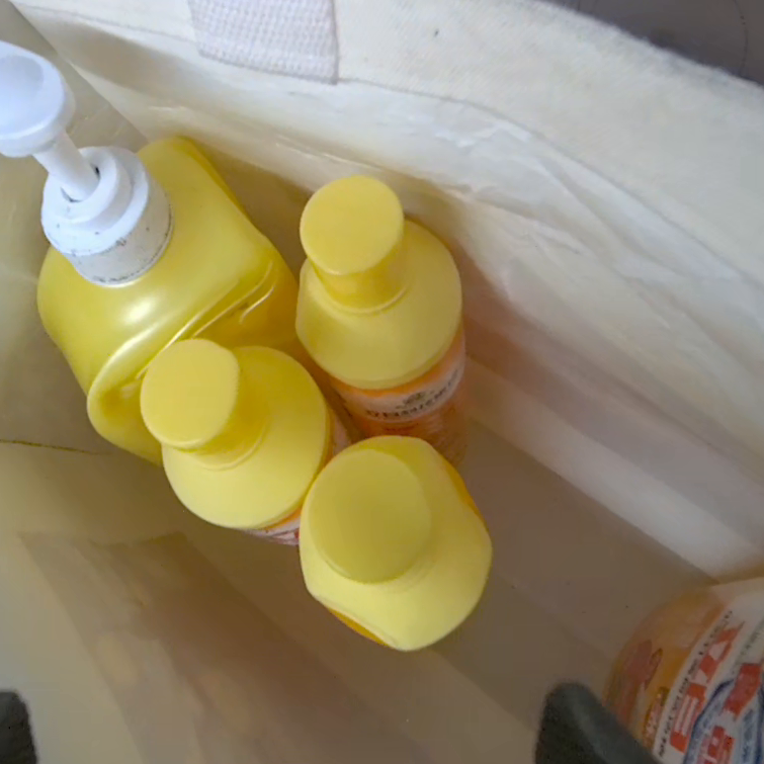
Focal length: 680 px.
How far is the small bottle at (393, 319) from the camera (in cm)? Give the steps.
True span ~ 5.1 cm
Opposite edges: (296, 322), (461, 318)
Apparent span = sqrt((461 - 296)**2 + (322 - 318)**2) = 165 px
Distance = focal length * true span / apparent span = 680 * 5.1 / 165 = 21.0 cm
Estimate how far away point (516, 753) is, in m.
0.32
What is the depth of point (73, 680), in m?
0.20
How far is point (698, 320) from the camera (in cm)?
14.6
